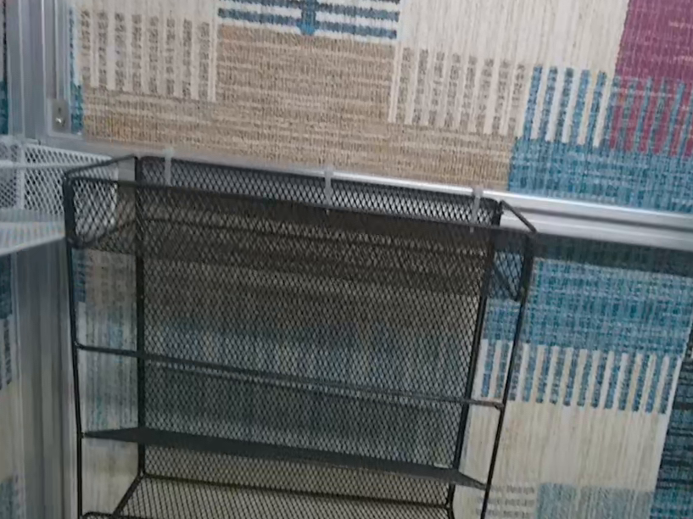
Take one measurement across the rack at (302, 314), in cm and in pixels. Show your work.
True size ≈ 43.5 cm
Edge pixels: (73, 351), (508, 397)
Size in pixels = √((508 − 73)² + (397 − 351)²) = 437 px
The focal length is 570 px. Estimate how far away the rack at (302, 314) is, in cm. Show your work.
Distance = focal length × true size ÷ size in pixels = 570 × 43.5 ÷ 437 = 56.7 cm
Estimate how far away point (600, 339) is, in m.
0.592
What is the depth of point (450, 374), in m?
0.583
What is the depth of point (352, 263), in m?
0.521
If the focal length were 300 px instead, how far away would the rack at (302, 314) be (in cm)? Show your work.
Distance = focal length × true size ÷ size in pixels = 300 × 43.5 ÷ 437 = 29.9 cm
